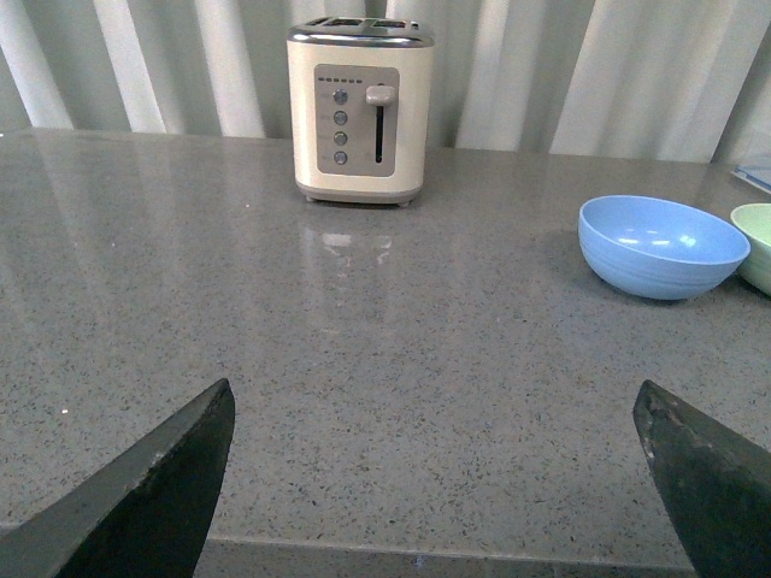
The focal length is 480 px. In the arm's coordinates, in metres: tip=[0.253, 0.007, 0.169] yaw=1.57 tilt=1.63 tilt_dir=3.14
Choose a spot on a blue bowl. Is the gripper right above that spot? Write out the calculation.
Blue bowl: pixel (652, 261)
Going straight down, the gripper lands: below the picture
Offset right in the picture: about 0.195 m
Offset up in the picture: about 0.251 m
Picture right, in the arm's axes = (cos(yaw), sin(yaw)) = (cos(1.57), sin(1.57)) = (0.001, 1.000)
Picture up, in the arm's axes = (-sin(yaw), cos(yaw)) = (-1.000, 0.001)
Move = offset right * picture right + offset up * picture up = 0.195 * (0.001, 1.000) + 0.251 * (-1.000, 0.001) = (-0.251, 0.195) m
Target = tip + move = (0.253, 0.007) + (-0.251, 0.195) = (0.002, 0.202) m
Distance to move = sqrt((-0.251)^2 + 0.195^2) = 0.318 m
Lined up (within 0.02 m)? 0.318 >= 0.02, so no
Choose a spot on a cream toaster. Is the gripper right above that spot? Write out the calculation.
Cream toaster: pixel (359, 71)
Going straight down, the gripper lands: below the picture
Offset right in the picture: about -0.033 m
Offset up in the picture: about 0.430 m
Picture right, in the arm's axes = (cos(yaw), sin(yaw)) = (cos(1.57), sin(1.57)) = (0.001, 1.000)
Picture up, in the arm's axes = (-sin(yaw), cos(yaw)) = (-1.000, 0.001)
Move = offset right * picture right + offset up * picture up = -0.033 * (0.001, 1.000) + 0.430 * (-1.000, 0.001) = (-0.430, -0.033) m
Target = tip + move = (0.253, 0.007) + (-0.430, -0.033) = (-0.177, -0.026) m
Distance to move = sqrt((-0.430)^2 + (-0.033)^2) = 0.431 m
Lined up (within 0.02 m)? 0.431 >= 0.02, so no
